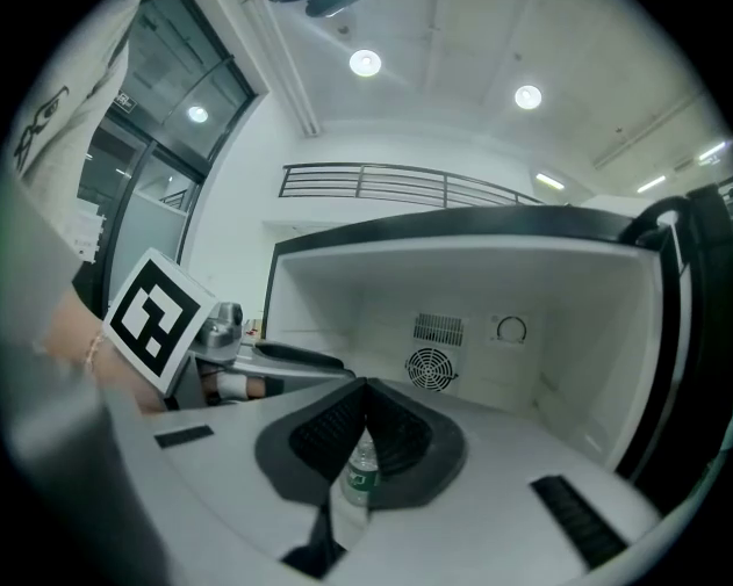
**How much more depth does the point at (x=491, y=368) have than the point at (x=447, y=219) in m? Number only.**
0.13

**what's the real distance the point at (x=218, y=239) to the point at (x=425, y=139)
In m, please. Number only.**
4.31

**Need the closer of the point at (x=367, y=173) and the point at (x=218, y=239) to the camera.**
point at (x=218, y=239)

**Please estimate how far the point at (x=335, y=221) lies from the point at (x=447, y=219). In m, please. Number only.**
2.87

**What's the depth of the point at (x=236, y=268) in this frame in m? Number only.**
2.49

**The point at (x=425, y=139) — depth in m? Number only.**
2.93

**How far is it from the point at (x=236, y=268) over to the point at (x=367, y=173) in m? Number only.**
2.85

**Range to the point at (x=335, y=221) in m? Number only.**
2.69

